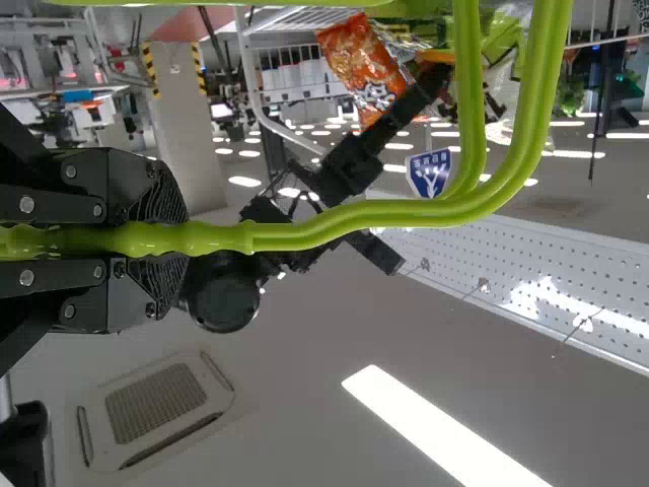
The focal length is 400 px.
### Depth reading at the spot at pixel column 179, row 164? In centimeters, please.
~473 centimeters

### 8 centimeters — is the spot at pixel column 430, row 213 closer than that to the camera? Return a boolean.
False

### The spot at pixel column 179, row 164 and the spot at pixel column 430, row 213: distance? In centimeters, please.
~498 centimeters

